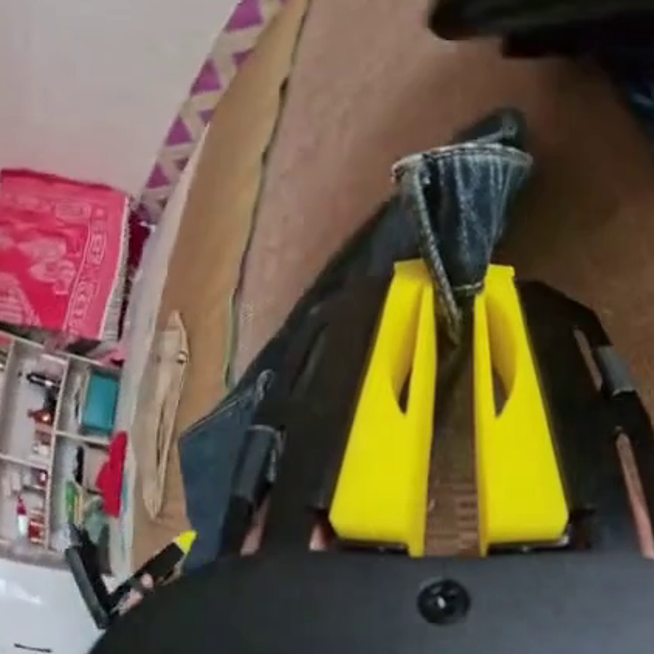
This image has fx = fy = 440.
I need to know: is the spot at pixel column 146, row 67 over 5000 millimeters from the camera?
no

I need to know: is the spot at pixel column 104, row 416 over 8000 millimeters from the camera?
no

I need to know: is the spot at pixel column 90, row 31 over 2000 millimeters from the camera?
yes

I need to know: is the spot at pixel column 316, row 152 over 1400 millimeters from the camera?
no

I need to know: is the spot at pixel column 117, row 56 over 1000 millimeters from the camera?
yes

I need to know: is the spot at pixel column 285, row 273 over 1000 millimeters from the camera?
no

